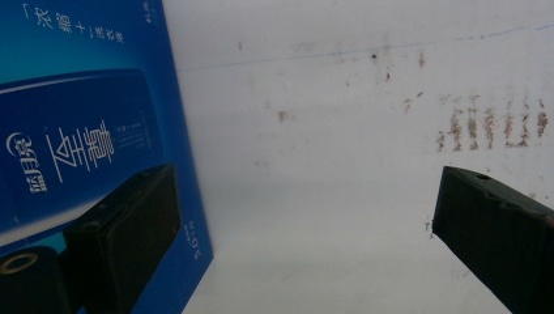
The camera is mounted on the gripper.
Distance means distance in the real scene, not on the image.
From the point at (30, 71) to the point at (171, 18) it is 13 centimetres.
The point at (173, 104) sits 20 centimetres from the camera.
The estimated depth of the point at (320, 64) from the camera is 20 centimetres.
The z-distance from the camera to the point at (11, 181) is 9 centimetres.
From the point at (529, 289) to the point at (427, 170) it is 16 centimetres.
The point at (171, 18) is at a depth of 21 centimetres.
